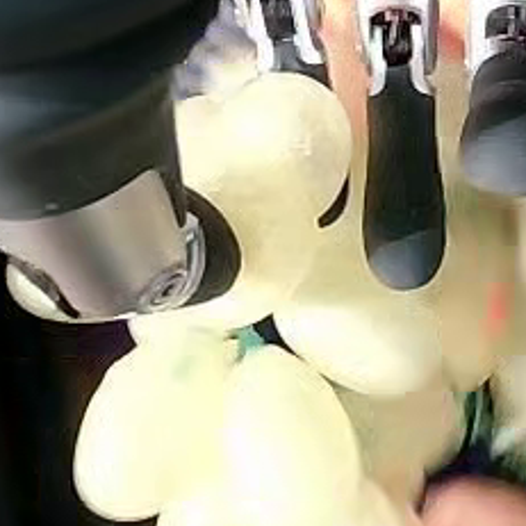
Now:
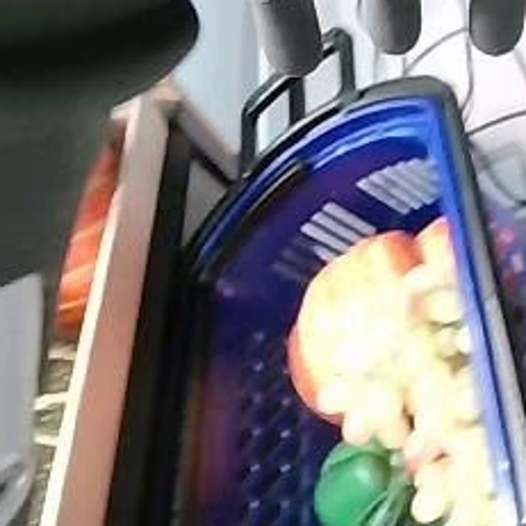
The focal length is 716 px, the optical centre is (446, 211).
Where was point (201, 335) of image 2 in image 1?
hidden
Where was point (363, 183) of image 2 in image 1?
out of view
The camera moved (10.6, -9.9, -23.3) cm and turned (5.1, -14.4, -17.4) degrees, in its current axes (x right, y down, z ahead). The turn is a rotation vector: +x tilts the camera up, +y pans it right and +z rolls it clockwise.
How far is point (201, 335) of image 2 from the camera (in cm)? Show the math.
Same point in image 1: hidden, so can't triangulate
Estimated depth ≈ 60.3 cm
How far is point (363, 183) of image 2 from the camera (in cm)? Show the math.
Same point in image 1: out of view, so can't triangulate
Estimated depth ≈ 62.9 cm
